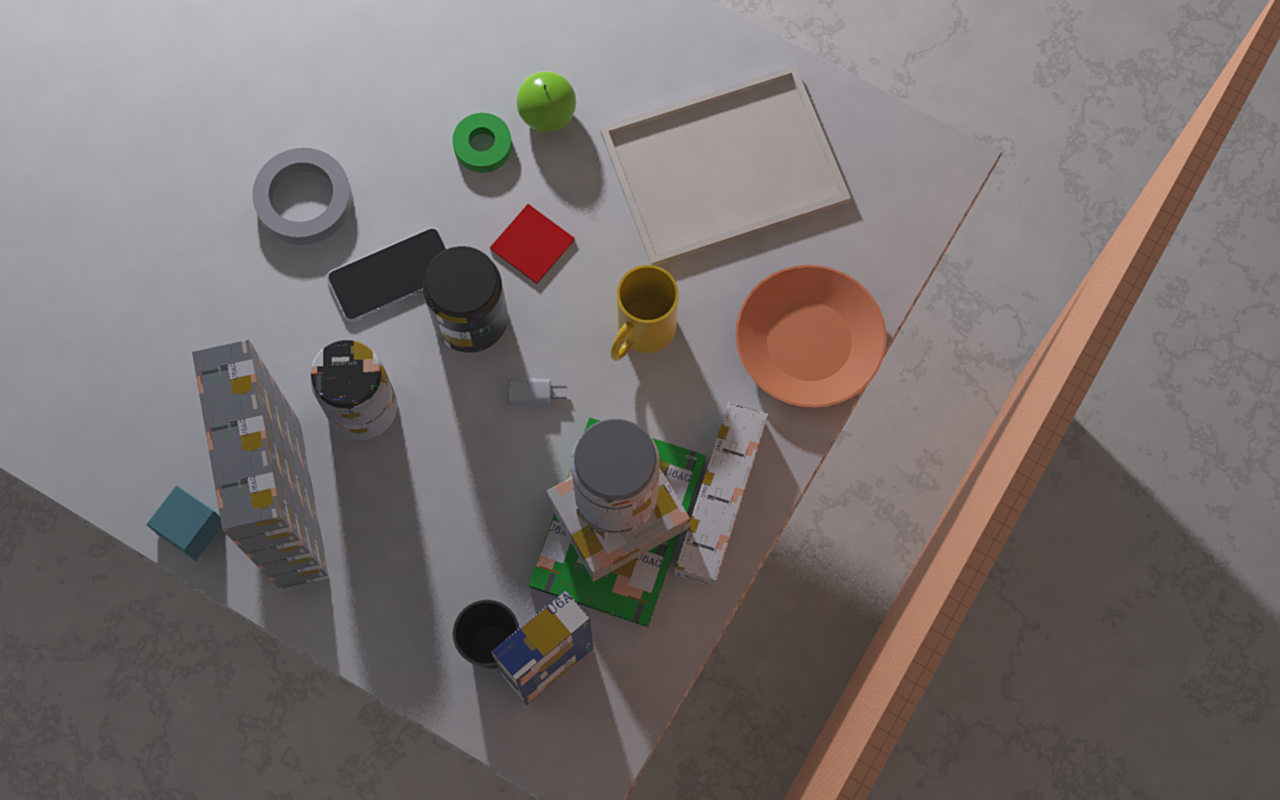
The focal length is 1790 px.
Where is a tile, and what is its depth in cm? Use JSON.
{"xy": [532, 243], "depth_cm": 210.6}
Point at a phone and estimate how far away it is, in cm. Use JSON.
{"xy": [385, 275], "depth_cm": 209.2}
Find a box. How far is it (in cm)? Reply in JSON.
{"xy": [721, 494], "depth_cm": 198.7}
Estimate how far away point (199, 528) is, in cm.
195.5
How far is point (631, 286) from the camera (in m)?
2.035
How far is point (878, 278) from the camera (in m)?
2.102
